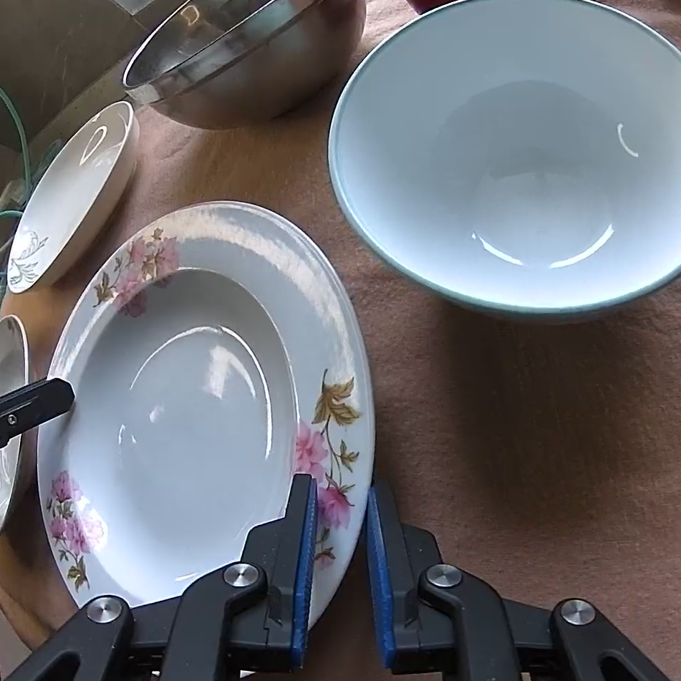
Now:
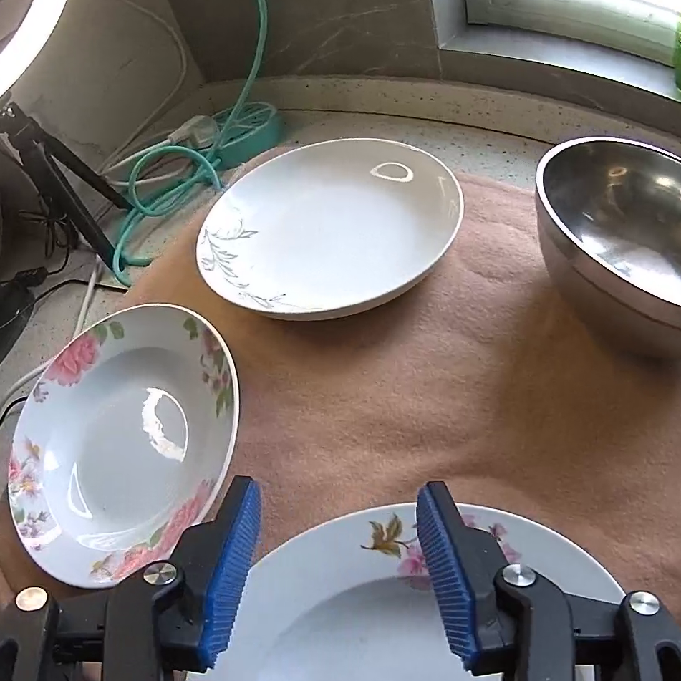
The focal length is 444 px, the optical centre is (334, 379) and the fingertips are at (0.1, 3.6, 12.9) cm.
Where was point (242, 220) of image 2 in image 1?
[35, 236]
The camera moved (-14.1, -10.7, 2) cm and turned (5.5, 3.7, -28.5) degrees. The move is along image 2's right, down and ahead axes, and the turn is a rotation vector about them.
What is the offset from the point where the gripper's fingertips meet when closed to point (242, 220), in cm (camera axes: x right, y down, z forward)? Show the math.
In image 1: (35, 236)
Lens distortion: too large to triangulate
Depth ≈ 31.8 cm
Right of the camera ≈ -7.0 cm
Down from the camera ≈ -12.2 cm
From the fingertips = (right, down, depth) - fingertips = (-7.0, -12.2, 31.8) - (0.1, 3.6, 12.9) = (-7.1, -15.8, 18.9) cm
Between the fingers? no
